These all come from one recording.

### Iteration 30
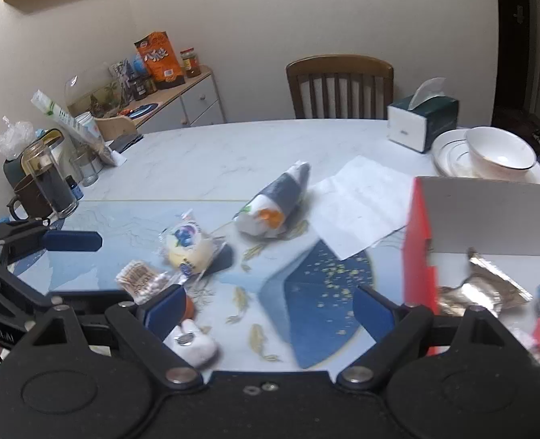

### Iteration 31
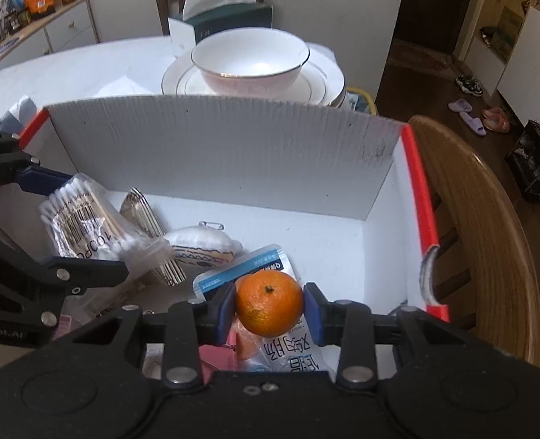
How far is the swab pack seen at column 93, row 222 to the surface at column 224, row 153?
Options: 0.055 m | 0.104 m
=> 0.104 m
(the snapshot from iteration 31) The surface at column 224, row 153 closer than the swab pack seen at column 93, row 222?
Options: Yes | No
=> No
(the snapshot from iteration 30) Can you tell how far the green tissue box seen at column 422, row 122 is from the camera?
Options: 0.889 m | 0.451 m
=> 0.451 m
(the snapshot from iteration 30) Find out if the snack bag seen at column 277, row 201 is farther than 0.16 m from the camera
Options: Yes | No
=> Yes
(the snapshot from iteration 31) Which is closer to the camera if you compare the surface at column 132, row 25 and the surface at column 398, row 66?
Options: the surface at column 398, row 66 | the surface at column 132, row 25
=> the surface at column 132, row 25
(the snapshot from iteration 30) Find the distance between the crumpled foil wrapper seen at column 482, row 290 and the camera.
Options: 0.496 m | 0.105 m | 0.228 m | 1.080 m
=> 0.228 m
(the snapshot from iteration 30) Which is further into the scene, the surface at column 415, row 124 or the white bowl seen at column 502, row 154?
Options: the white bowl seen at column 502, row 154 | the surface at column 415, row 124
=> the surface at column 415, row 124
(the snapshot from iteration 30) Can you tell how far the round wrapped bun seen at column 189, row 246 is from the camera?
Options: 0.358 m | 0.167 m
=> 0.358 m
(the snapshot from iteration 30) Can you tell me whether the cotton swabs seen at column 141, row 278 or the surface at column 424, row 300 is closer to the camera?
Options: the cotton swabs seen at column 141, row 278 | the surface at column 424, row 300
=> the surface at column 424, row 300
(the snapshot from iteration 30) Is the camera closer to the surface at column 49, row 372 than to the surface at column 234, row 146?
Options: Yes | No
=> Yes
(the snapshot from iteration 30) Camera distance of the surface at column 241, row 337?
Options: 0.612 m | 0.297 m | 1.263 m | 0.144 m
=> 0.297 m
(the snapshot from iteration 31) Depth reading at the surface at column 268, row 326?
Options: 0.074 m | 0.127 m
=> 0.127 m
